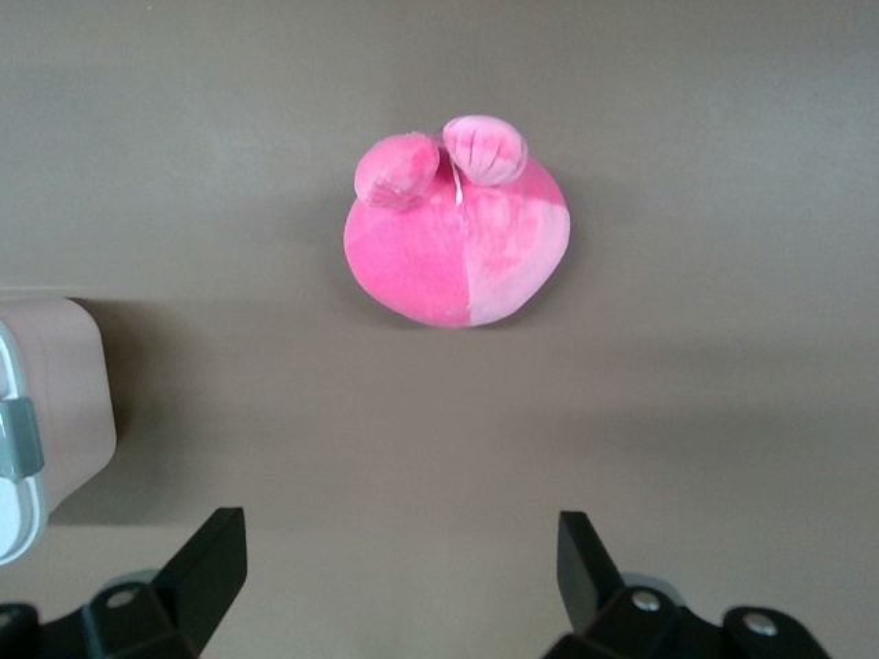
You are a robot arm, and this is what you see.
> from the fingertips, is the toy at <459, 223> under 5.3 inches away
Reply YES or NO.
NO
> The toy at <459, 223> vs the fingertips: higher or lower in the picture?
In the picture, the toy at <459, 223> appears higher than the fingertips.
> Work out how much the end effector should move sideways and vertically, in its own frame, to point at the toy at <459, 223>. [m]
Shift 0.024 metres right and 0.111 metres up.
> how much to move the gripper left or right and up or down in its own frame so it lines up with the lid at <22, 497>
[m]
The gripper should go 0.329 metres left and 0.106 metres down.
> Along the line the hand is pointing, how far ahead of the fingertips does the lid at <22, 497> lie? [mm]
Still 258 millimetres.
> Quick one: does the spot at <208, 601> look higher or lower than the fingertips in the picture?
In the picture, the spot at <208, 601> appears lower than the fingertips.
